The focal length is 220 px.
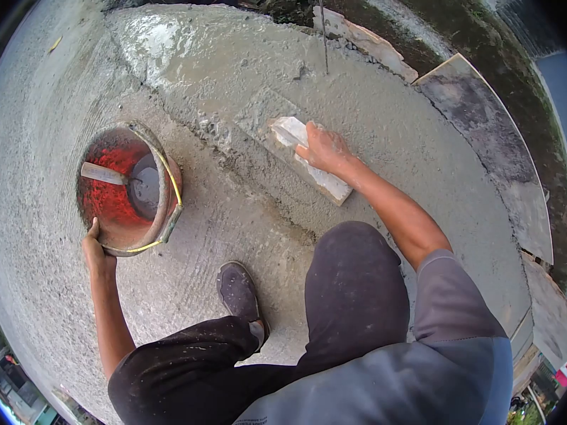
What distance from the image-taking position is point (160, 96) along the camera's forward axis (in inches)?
19.35

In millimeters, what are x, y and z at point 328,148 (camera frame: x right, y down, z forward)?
(89, -127, 417)

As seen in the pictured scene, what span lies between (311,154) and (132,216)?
19.02 inches

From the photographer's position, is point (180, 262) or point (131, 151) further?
point (180, 262)

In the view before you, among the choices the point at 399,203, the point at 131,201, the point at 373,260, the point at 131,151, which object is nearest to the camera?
the point at 373,260

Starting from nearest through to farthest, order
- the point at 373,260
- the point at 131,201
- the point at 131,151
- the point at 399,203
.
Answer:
the point at 373,260
the point at 399,203
the point at 131,151
the point at 131,201

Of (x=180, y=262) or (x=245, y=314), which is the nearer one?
(x=245, y=314)

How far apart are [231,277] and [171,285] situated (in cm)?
21.2

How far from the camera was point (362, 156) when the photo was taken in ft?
1.759

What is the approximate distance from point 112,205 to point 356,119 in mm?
690

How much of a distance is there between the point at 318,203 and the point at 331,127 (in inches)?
7.96

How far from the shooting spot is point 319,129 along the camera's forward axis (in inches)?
16.86

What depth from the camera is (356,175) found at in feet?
1.295

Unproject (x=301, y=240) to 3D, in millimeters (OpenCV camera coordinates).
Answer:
(46, 72, 560)

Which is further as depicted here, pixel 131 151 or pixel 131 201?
pixel 131 201

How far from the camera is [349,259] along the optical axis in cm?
26.8

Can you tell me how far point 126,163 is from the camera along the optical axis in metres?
0.466

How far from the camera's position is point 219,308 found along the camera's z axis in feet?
1.912

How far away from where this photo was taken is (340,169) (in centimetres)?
40.7

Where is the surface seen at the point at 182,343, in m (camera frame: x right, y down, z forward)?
(-0.156, 0.202, 0.266)

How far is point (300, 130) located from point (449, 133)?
53.8 centimetres

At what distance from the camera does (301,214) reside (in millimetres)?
552

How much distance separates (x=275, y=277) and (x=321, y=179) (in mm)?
284
